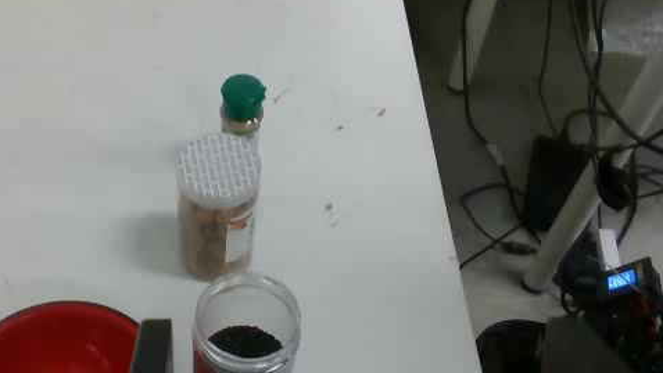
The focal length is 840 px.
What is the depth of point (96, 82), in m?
0.84
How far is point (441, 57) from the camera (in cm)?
168.2
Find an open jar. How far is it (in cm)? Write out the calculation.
Location: (244, 366)
Edge pixels: (193, 348), (292, 369)
Size in pixels = sqrt((292 - 193)^2 + (369 - 348)^2) = 101 px
Real size ≈ 6.0 cm
Depth = focal length * real size / size in pixels = 840 * 6.0 / 101 = 49.9 cm
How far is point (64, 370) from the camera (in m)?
0.64
